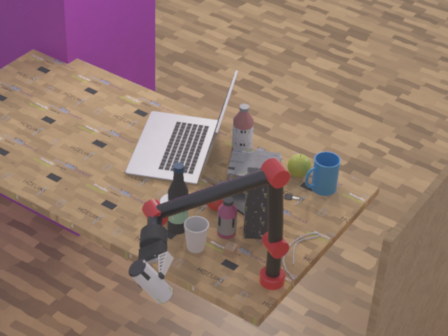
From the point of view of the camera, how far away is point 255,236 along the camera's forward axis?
9.733 feet

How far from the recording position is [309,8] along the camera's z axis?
18.918 ft

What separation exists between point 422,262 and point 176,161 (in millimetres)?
933

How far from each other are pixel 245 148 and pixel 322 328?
0.927 m

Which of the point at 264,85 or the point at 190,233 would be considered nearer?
the point at 190,233

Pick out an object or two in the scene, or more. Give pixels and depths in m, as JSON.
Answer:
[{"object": "cup", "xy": [196, 233], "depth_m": 2.856}, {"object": "cube", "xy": [230, 250], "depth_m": 2.888}]

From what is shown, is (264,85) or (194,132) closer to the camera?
(194,132)

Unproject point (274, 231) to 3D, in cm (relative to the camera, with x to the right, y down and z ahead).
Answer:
(13.3, 16.7, 268.9)

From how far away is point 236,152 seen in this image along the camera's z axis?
126.56 inches

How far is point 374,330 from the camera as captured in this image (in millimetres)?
2468

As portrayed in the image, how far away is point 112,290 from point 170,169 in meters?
0.930

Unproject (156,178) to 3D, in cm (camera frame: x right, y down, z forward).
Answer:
(-20.9, 3.1, 316.2)

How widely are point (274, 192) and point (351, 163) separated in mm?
2098

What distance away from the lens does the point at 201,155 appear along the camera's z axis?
10.692 feet

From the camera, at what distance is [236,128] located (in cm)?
322.9

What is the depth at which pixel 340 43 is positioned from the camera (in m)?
5.479

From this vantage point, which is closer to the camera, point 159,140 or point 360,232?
point 159,140

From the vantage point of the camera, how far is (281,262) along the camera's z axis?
9.112ft
